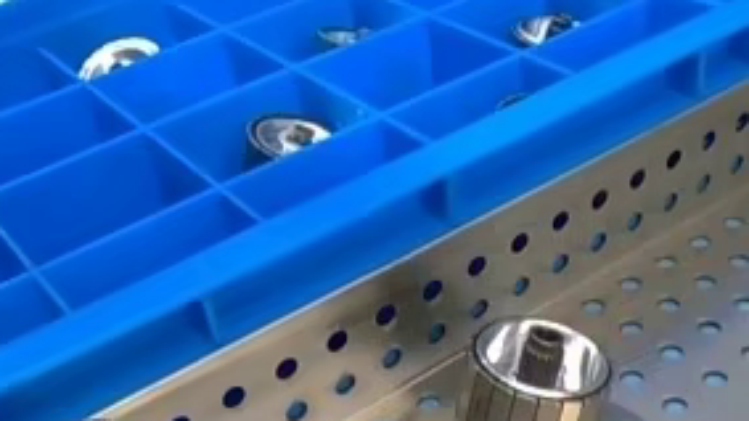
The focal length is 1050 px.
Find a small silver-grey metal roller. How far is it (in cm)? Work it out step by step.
Location: (535, 372)
Opposite edges: (469, 381), (601, 409)
Apparent size = √((601 − 469)² + (409 − 381)²) = 135 px
Actual size ≈ 3.1 cm
Distance = focal length × actual size / apparent size = 1050 × 3.1 / 135 = 24.1 cm
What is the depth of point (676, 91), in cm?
30.2
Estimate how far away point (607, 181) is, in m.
0.293
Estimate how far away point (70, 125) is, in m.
0.371
